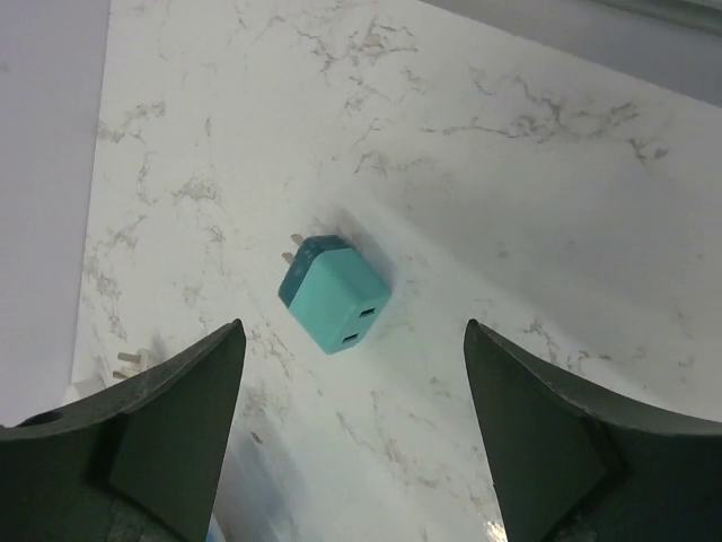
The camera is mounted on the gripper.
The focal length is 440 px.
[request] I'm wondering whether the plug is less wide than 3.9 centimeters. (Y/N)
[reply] N
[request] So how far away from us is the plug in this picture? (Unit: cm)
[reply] 20.1
